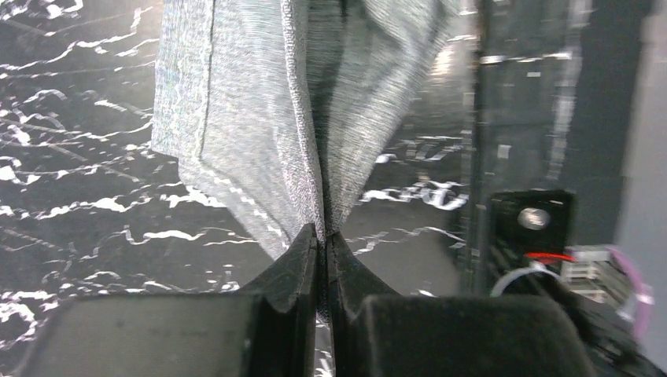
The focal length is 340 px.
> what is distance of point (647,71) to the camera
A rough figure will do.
approximately 26 cm
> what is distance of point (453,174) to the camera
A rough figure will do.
approximately 30 cm
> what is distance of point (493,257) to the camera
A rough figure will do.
approximately 32 cm
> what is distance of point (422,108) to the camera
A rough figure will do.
approximately 28 cm
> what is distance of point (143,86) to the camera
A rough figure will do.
approximately 30 cm
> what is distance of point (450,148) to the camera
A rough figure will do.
approximately 29 cm
